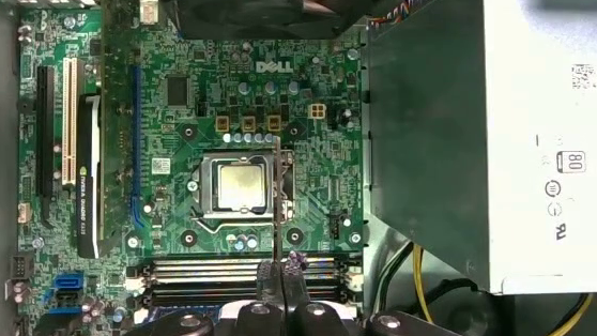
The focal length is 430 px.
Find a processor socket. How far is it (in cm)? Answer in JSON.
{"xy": [236, 180], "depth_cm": 29.7}
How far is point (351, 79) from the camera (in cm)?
30.7
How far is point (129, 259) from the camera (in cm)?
29.7
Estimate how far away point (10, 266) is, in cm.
28.6
